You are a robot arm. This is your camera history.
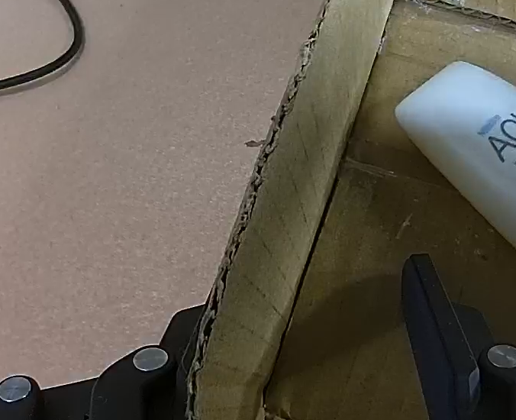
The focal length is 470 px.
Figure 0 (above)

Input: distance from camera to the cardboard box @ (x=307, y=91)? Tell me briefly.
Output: Approximately 3.7 inches.
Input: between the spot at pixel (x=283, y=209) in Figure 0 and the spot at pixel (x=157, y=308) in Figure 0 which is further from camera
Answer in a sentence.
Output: I'd go with the spot at pixel (x=157, y=308) in Figure 0.
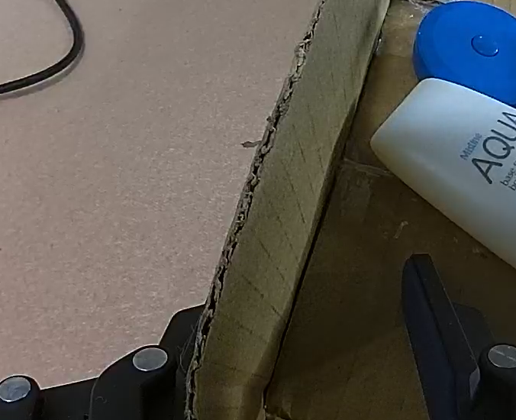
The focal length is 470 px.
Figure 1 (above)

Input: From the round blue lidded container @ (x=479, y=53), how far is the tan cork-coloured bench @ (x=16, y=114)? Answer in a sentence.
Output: I get 7.2 inches.
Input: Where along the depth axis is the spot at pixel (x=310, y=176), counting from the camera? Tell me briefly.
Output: Looks like 4.5 inches.
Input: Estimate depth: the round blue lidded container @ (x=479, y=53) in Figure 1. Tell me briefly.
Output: Close to 5.6 inches.
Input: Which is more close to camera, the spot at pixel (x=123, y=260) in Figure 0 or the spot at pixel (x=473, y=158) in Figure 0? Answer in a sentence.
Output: The spot at pixel (x=473, y=158) in Figure 0 is in front.
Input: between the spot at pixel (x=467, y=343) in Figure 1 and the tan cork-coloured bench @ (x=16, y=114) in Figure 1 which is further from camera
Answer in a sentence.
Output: That would be the tan cork-coloured bench @ (x=16, y=114) in Figure 1.
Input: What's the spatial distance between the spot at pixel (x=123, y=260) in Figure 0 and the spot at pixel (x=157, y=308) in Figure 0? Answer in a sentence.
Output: They're about 0.8 inches apart.
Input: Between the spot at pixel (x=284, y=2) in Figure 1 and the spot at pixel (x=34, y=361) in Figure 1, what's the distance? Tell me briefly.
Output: About 6.6 inches.
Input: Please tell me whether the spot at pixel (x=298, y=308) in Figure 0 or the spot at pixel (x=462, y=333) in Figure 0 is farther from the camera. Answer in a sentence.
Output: The spot at pixel (x=298, y=308) in Figure 0 is deeper.
